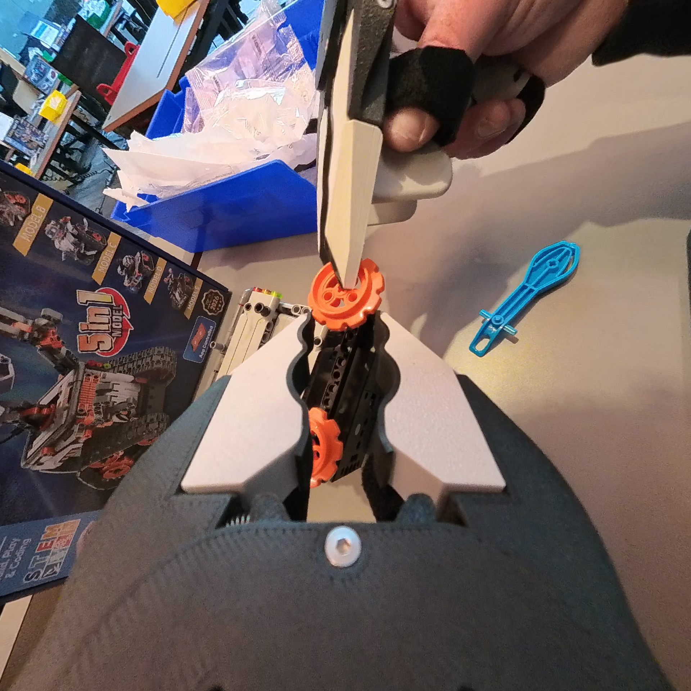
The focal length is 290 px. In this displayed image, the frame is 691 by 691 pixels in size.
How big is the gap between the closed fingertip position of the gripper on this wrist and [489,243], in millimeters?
158

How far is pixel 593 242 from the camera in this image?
0.661 feet

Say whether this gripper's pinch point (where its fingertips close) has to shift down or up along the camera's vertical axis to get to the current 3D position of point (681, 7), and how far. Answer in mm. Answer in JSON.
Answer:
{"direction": "up", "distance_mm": 119}

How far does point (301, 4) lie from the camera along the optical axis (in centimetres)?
29.2

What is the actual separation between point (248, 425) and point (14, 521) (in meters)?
0.306

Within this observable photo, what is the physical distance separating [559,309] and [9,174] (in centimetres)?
39.4

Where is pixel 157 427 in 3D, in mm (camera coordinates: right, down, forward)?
(-203, 88, 313)

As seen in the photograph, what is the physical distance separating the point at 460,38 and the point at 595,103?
0.205m

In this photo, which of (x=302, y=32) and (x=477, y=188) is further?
(x=302, y=32)

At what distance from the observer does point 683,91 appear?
202 millimetres

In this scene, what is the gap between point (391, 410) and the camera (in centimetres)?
8.0

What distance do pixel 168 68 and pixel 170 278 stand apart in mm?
2117

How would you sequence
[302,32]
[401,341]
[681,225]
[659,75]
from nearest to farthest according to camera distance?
[401,341], [681,225], [659,75], [302,32]

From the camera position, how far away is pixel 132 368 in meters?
0.284

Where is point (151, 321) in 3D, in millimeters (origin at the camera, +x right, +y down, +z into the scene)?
(-196, -24, 292)

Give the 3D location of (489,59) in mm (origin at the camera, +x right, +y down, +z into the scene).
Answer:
(71, -141, 143)

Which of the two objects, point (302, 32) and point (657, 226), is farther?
point (302, 32)

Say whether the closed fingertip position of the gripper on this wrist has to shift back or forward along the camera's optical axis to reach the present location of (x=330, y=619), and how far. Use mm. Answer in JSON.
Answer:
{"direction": "back", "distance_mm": 110}

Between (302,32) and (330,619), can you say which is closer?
(330,619)

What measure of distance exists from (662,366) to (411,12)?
22.7 cm

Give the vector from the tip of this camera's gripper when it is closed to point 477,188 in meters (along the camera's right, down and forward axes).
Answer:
(0.116, -0.122, 0.102)

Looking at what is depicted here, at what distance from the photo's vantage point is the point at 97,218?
0.808 feet

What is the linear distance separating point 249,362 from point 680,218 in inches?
10.72

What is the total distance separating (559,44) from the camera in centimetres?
13.5

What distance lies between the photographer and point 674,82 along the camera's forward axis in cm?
20.7

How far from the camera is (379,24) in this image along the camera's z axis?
0.101 meters

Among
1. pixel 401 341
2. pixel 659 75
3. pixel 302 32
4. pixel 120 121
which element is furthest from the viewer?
pixel 120 121
